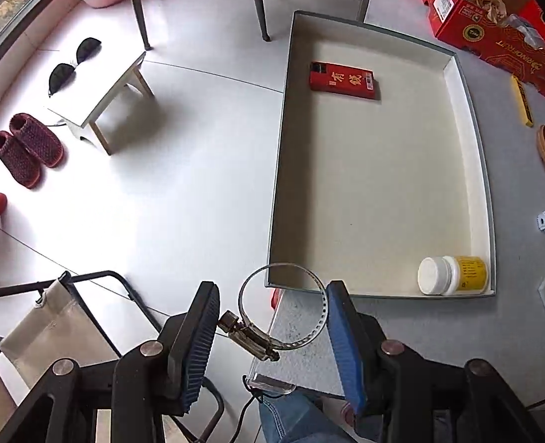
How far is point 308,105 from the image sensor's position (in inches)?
10.90

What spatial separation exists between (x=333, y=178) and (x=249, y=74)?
80.2 cm

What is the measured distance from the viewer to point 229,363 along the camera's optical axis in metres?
0.713

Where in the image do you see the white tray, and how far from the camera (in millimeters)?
(378, 182), 264 millimeters

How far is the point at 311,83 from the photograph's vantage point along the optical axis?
0.903 ft

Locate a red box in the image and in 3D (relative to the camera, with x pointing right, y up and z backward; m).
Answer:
[344, 79], at (0.072, 0.141, -0.277)

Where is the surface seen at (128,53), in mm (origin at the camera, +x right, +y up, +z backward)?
(-403, 467, -692)

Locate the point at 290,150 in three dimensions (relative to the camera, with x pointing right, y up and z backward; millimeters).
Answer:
(16, 62, -263)

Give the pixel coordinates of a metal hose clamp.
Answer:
(278,312)

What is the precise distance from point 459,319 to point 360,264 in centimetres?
12.1

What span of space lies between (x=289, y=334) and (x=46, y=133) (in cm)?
94.4

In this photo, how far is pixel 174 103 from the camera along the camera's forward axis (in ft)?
2.848

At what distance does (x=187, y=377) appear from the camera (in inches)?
2.81

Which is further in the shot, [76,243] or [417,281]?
[76,243]

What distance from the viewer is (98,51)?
688mm

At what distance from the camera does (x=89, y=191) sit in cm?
77.5

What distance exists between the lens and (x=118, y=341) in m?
0.689

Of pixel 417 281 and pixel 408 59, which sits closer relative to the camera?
pixel 417 281

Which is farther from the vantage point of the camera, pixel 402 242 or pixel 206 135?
pixel 206 135

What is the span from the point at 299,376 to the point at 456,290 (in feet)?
0.476
